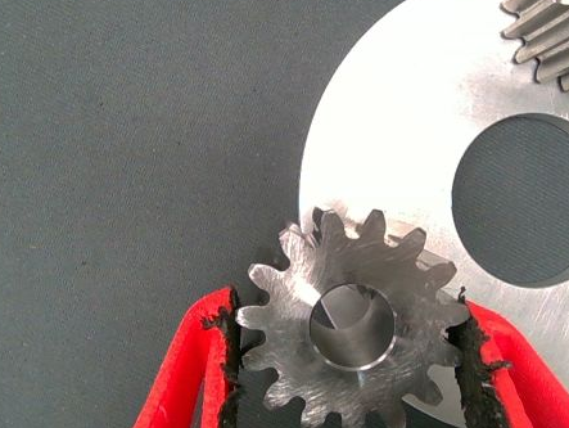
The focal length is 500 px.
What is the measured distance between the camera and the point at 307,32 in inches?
5.79

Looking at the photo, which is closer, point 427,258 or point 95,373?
point 427,258

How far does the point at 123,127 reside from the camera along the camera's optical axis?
145 millimetres

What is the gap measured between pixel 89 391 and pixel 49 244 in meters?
0.044

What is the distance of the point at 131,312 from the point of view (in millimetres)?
147

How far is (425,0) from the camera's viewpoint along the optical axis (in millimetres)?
142

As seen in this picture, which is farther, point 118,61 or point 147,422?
point 118,61

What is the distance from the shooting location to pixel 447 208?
14.4 cm

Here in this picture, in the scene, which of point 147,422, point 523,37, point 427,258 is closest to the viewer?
point 147,422

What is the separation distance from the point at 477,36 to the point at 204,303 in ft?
0.362

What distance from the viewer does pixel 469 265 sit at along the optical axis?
0.474 ft

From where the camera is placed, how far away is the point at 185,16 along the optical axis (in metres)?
0.145

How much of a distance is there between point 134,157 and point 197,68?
0.032 m

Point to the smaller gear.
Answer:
[350,321]

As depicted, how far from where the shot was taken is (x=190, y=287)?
0.148m

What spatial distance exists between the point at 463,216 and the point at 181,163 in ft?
0.279

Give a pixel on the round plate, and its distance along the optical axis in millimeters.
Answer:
(420, 124), 143 millimeters

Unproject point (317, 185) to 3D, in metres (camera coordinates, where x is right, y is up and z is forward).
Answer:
(0.010, 0.008, 0.143)

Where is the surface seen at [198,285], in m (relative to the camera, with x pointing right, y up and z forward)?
(-0.025, -0.021, 0.148)
